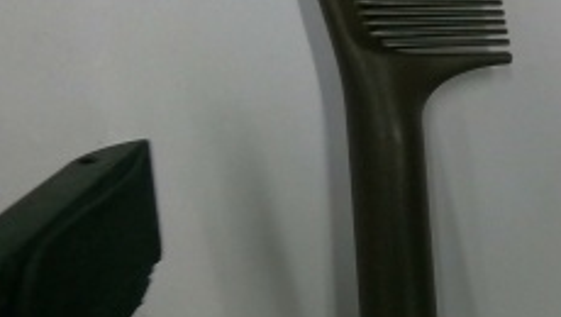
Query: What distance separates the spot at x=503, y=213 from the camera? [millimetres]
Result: The spot at x=503, y=213 sits about 138 mm away.
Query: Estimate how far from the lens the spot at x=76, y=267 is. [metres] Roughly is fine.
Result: 0.07 m.
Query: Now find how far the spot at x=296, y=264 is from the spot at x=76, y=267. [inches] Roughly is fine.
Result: I get 3 in.
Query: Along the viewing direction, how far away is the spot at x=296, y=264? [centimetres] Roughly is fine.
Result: The spot at x=296, y=264 sits about 14 cm away.
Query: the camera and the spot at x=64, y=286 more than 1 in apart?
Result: yep
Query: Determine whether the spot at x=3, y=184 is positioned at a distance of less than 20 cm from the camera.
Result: yep
